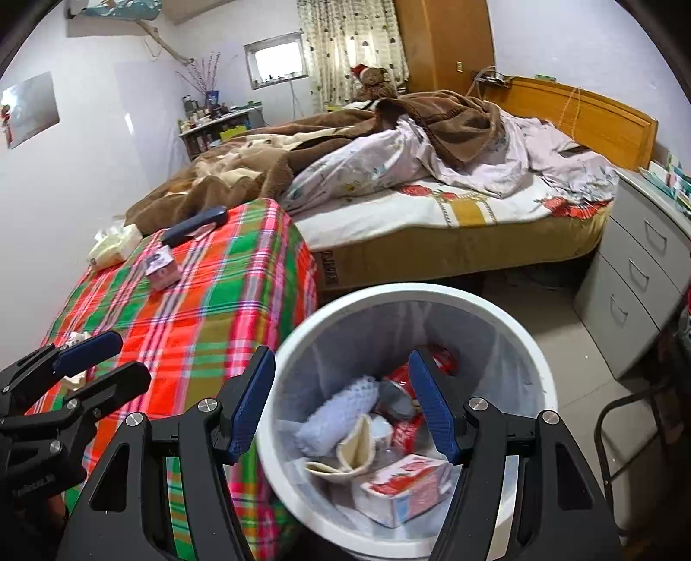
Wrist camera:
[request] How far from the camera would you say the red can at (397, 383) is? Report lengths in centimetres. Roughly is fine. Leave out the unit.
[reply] 23
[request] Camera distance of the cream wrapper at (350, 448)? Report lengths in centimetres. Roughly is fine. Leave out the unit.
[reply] 19
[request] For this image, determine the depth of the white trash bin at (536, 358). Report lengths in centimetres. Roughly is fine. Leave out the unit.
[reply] 17
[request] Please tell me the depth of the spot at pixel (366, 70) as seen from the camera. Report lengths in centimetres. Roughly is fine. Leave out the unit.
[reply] 182
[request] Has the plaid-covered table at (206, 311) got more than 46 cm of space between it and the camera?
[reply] no
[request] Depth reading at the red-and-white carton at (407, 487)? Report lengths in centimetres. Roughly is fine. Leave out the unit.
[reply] 15
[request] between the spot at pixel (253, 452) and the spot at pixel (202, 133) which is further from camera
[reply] spot at pixel (202, 133)
